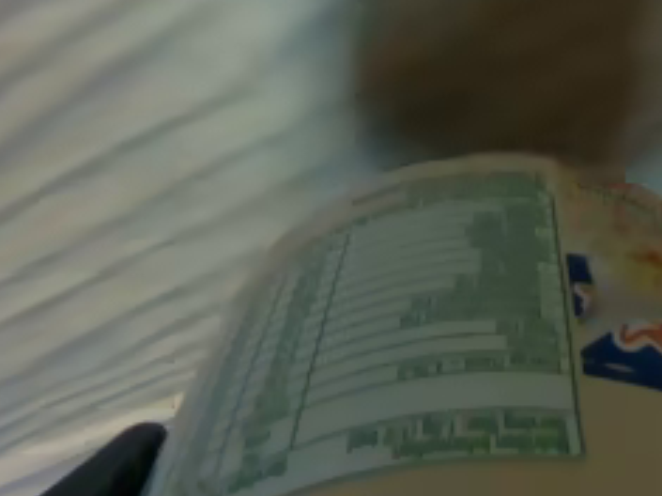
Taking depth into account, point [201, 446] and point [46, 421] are 5.3 inches apart.
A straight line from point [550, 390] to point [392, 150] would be 3.5 inches long.
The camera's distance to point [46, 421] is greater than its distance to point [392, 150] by 2.1 inches.
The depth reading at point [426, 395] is 2.5 inches.
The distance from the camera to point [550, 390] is 2.5 inches.
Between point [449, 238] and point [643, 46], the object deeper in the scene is point [643, 46].
